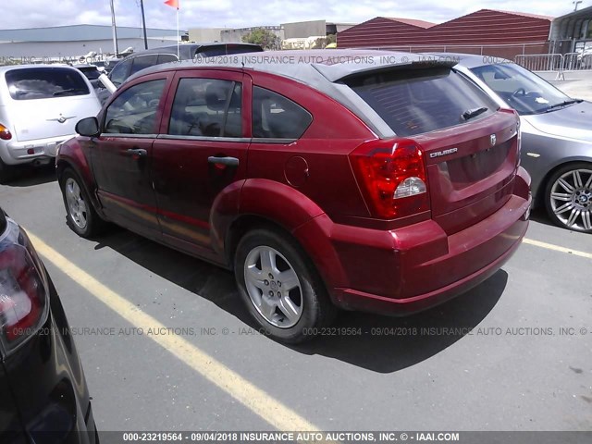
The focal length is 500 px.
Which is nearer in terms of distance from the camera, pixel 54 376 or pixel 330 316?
pixel 54 376

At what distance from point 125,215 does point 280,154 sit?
82.3 inches

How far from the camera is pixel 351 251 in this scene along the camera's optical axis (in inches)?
102

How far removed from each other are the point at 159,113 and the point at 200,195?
32.3 inches

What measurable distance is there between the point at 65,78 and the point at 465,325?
7.67 metres

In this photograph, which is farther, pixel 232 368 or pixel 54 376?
pixel 232 368

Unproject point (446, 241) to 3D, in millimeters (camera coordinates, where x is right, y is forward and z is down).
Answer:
(798, 2629, 106)

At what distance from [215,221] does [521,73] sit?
4.49m

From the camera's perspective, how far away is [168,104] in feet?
12.1

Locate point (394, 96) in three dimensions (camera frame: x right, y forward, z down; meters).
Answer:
(0.57, 2.86, -0.72)

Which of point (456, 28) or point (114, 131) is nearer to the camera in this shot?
point (114, 131)

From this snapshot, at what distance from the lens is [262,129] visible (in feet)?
9.88

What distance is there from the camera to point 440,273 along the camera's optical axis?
8.57 feet

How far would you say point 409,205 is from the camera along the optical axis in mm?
2527

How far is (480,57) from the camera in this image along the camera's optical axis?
588cm

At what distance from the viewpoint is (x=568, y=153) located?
184 inches

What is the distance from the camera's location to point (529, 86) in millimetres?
5695

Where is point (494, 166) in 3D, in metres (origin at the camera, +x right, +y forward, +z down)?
(1.23, 3.07, -0.34)

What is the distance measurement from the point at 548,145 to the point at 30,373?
15.8 feet

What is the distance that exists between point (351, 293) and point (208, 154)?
135 centimetres

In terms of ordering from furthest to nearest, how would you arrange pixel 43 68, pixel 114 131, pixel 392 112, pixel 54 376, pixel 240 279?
pixel 43 68 > pixel 114 131 > pixel 240 279 > pixel 392 112 > pixel 54 376

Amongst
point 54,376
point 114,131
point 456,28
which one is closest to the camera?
point 54,376

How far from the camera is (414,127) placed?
8.95 ft
